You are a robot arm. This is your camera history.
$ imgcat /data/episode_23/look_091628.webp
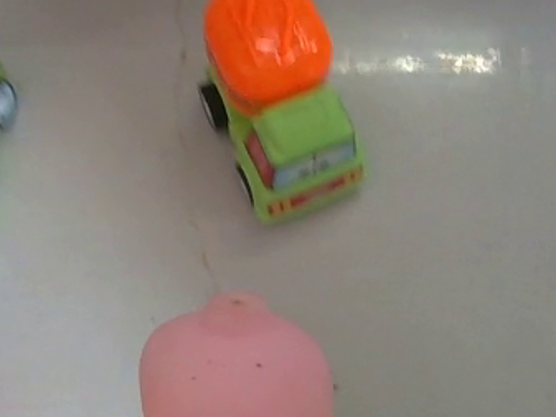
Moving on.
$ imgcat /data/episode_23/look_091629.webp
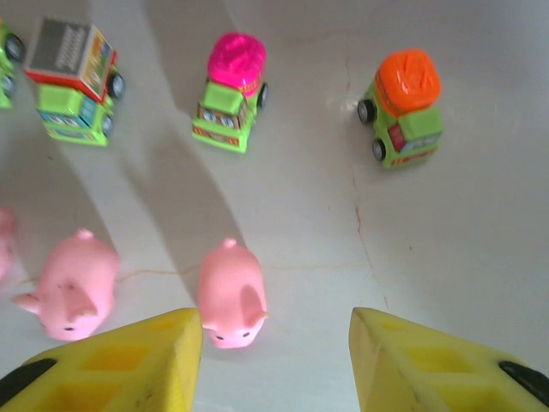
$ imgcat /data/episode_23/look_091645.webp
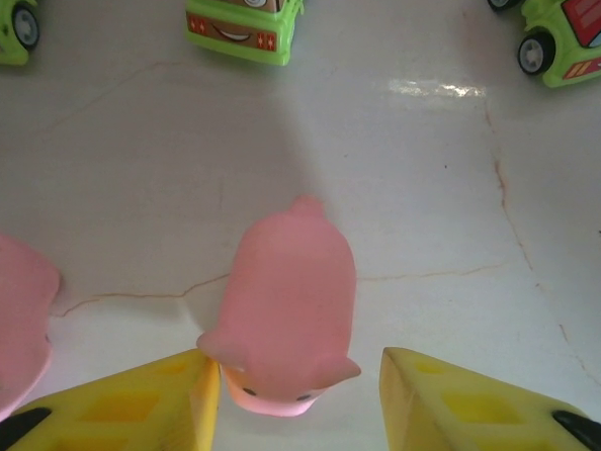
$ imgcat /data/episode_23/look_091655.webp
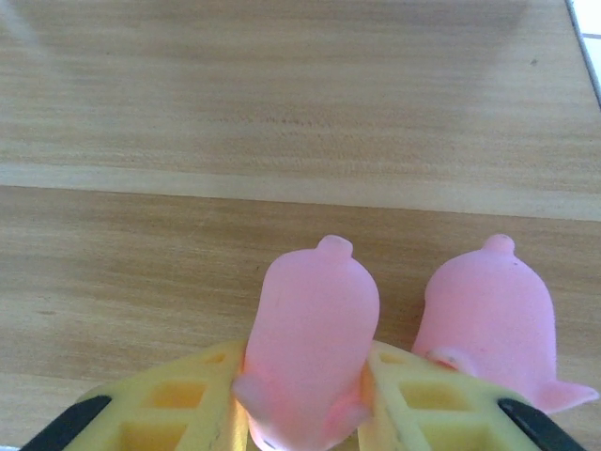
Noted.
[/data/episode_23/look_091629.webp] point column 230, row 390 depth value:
16.0 cm.
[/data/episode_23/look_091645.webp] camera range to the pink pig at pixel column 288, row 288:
8.8 cm.
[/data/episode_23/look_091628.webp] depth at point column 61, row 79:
17.6 cm.
